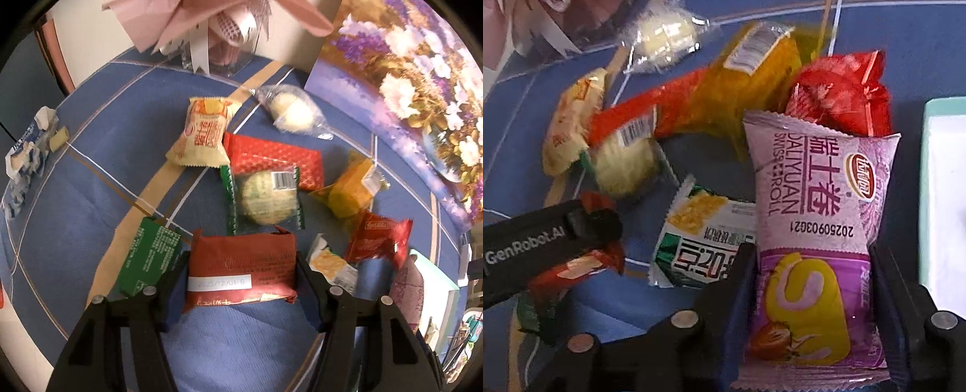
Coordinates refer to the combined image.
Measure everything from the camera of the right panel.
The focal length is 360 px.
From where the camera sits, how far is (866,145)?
0.397 ft

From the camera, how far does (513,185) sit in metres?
0.359

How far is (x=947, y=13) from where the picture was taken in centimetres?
20.2

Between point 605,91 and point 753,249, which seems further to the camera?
point 605,91

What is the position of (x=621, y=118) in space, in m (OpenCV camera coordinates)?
(-0.089, -0.062, 0.289)

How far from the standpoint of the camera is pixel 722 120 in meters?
0.206

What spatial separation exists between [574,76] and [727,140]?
266 millimetres

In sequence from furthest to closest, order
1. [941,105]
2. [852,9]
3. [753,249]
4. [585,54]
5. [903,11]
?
[585,54], [852,9], [903,11], [941,105], [753,249]

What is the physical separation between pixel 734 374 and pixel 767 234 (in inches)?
1.85

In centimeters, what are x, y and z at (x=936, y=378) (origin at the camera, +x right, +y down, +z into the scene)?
(4.2, 4.0, 5.8)

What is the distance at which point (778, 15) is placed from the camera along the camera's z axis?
0.906ft

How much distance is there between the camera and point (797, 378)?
96mm

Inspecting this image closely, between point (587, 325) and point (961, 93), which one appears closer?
point (961, 93)

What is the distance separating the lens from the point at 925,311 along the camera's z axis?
0.075 metres

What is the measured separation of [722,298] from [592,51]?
1.342ft

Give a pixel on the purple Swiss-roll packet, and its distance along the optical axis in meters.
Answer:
(818, 238), 0.104 meters

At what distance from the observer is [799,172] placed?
11.7 cm

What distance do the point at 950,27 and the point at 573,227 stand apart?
0.265 metres
